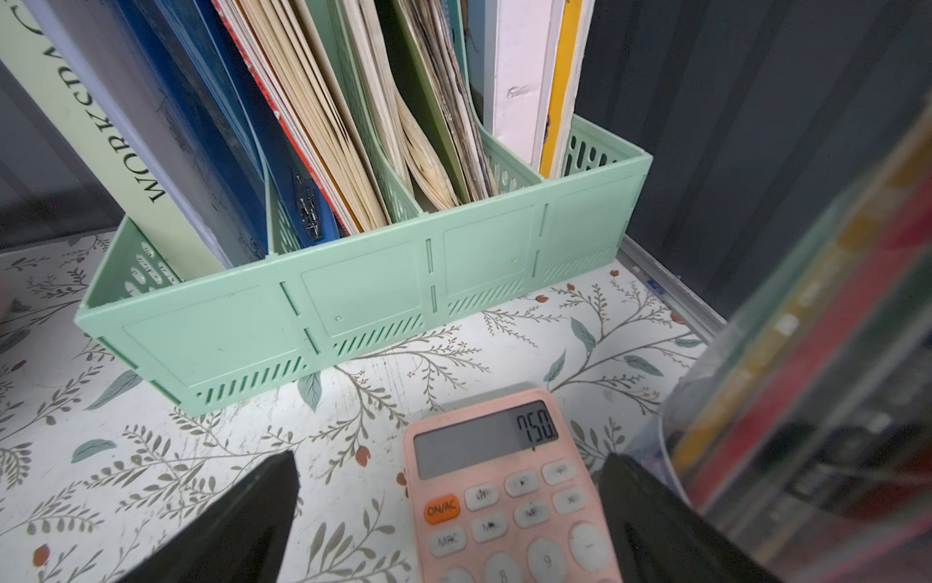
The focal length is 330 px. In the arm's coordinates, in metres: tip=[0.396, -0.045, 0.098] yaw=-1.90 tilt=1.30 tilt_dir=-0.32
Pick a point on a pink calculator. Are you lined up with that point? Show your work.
Pink calculator: pixel (509, 521)
Where the gripper would land, going straight down: (460, 548)
Offset right in the image ≈ 0.024 m
Offset up in the image ≈ 0.010 m
Image right, in the arm's axes = (cos(yaw), sin(yaw)) = (cos(-1.90), sin(-1.90)) = (-0.323, -0.946)
Image up, in the arm's axes = (-sin(yaw), cos(yaw)) = (0.946, -0.323)
Move = offset right × image right + offset up × image up = 0.024 × (-0.323, -0.946) + 0.010 × (0.946, -0.323) = (0.002, -0.026) m
Target = tip + move = (0.396, -0.045) + (0.002, -0.026) = (0.398, -0.071) m
Distance to move = √(0.002² + (-0.026)²) = 0.026 m
Lined up (within 0.02 m)? 0.026 ≥ 0.02, so no
